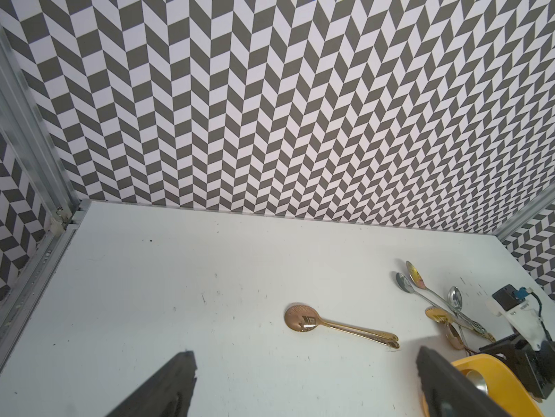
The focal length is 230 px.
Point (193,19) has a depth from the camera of 31 centimeters.
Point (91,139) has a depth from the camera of 39 centimeters.
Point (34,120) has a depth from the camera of 35 centimeters.
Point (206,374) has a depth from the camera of 30 centimeters.
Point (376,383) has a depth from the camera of 34 centimeters.
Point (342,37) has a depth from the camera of 34 centimeters.
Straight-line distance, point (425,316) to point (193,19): 61 centimeters.
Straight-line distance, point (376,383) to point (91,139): 57 centimeters.
